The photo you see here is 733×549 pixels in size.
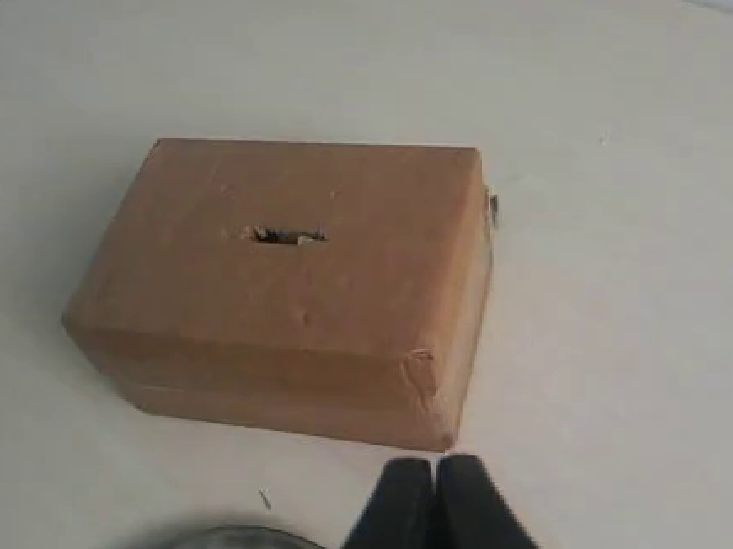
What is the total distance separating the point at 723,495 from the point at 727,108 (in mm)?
279

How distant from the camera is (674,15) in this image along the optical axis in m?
0.62

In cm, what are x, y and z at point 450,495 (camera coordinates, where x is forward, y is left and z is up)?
(10.2, -1.0, -2.7)

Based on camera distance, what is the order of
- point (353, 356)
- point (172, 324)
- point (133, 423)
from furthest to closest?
point (133, 423) > point (172, 324) > point (353, 356)

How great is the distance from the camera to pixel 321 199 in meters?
0.44

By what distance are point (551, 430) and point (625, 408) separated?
42mm

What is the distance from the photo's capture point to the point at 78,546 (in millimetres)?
472

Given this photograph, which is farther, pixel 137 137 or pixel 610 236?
pixel 137 137

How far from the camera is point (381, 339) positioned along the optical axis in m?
0.38

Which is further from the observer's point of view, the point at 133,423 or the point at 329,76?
the point at 329,76

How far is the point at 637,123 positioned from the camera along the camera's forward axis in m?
0.57

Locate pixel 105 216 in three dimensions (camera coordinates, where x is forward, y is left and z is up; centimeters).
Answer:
(62.3, 19.0, 4.2)

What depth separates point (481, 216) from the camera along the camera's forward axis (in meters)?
0.45

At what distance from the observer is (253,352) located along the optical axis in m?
0.40

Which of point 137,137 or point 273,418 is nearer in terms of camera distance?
point 273,418

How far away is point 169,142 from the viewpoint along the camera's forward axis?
49.5 centimetres

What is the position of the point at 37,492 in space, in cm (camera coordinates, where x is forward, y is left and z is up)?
(49.7, 19.0, -12.7)

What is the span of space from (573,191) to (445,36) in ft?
0.65

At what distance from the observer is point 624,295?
48.7 cm

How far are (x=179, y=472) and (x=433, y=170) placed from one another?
22.6 centimetres

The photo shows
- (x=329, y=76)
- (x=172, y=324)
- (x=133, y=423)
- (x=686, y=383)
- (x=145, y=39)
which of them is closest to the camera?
(x=172, y=324)

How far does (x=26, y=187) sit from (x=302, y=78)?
0.23 metres

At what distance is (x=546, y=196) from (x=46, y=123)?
41.6 centimetres
